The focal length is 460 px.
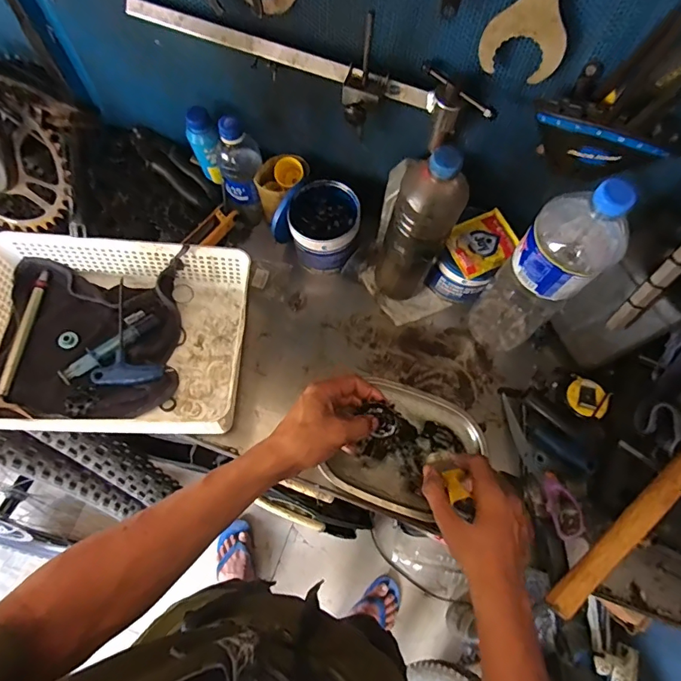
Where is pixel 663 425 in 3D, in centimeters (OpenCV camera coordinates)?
(38.9, 10.3, 54.9)

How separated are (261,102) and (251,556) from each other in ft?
3.944

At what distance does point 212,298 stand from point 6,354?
0.271 m

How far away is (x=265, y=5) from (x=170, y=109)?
27.9cm

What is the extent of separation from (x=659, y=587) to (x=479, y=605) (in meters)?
0.286

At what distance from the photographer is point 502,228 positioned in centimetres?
62.5

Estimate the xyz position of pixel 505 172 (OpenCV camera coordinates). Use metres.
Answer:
(0.213, -0.217, 0.589)

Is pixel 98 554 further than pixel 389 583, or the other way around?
pixel 389 583

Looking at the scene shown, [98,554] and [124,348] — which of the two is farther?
[124,348]

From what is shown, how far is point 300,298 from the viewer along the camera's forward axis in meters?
0.691

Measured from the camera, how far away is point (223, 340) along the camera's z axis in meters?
0.651

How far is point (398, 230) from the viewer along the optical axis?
1.800ft

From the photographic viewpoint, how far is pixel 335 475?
0.567 metres

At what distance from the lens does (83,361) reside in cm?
59.6

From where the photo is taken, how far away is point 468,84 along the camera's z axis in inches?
19.32

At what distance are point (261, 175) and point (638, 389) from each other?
0.593 metres

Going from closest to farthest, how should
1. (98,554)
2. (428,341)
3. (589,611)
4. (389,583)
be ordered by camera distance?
(98,554) < (428,341) < (589,611) < (389,583)

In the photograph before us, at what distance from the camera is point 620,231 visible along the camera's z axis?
0.454 metres

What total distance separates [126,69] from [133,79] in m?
0.016

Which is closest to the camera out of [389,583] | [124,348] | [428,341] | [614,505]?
[614,505]

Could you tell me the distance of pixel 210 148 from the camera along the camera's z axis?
64.6 centimetres

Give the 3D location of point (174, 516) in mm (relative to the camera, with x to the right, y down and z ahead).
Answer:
(-147, 155, 403)

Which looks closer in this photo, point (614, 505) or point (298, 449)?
point (298, 449)
